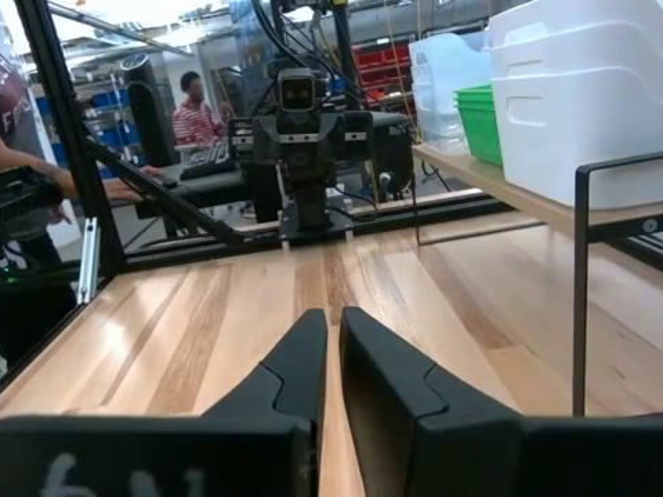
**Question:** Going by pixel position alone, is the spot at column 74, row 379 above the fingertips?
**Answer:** No

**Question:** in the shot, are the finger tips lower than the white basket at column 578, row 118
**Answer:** Yes

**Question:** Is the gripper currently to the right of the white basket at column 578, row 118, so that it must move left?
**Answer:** No

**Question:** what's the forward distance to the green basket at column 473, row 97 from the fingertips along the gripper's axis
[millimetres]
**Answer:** 364 mm

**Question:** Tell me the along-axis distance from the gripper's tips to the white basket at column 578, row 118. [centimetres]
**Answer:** 16.6 cm

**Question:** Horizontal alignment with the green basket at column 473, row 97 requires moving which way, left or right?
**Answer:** Right

